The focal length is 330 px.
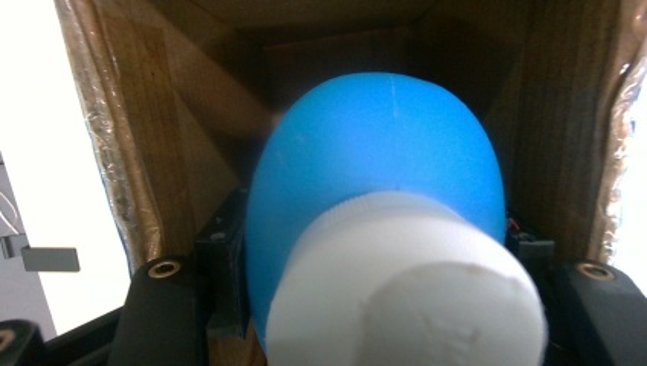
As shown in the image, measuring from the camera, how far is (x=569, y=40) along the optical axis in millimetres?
65

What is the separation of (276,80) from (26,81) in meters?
0.185

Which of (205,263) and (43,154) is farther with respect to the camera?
(43,154)

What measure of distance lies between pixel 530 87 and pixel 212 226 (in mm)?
82

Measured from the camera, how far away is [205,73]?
9.8 centimetres

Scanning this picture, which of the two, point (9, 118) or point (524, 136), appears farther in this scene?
point (9, 118)

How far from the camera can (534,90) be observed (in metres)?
0.077

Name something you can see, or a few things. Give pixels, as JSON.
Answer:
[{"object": "white cap", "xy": [405, 298]}, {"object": "blue bottle", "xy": [374, 166]}]

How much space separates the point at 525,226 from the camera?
3.16 inches

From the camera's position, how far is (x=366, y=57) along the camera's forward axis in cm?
21.0

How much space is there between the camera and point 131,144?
61mm

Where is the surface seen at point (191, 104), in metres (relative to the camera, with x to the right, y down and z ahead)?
(-0.035, -0.021, 0.087)

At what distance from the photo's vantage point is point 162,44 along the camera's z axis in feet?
0.246

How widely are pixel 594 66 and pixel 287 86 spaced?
0.179 metres

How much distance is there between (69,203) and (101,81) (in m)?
0.264

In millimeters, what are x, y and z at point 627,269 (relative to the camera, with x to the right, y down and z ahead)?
(225, 63, 243)

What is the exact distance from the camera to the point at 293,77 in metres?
0.216
